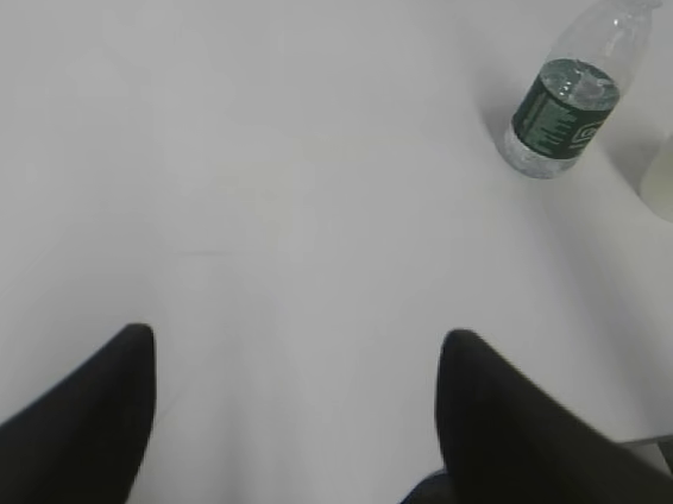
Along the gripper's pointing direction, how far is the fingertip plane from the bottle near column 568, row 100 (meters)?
approx. 0.31m
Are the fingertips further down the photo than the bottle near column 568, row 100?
yes
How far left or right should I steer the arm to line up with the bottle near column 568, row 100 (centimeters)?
right by 19cm
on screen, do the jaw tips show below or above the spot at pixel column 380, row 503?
above
